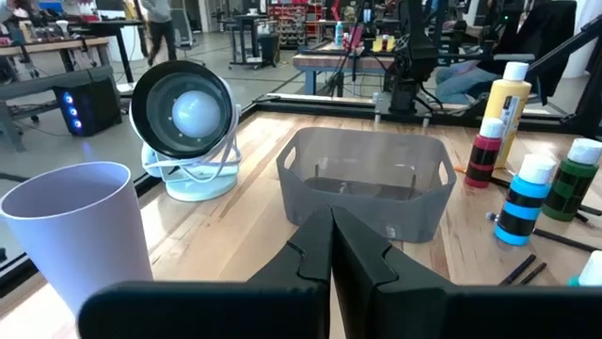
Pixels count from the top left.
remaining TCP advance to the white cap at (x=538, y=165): 190 millimeters
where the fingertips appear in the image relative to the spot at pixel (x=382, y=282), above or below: above
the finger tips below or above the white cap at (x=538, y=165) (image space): below
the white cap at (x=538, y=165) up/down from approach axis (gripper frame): down by 41 millimeters
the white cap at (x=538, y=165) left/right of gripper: right
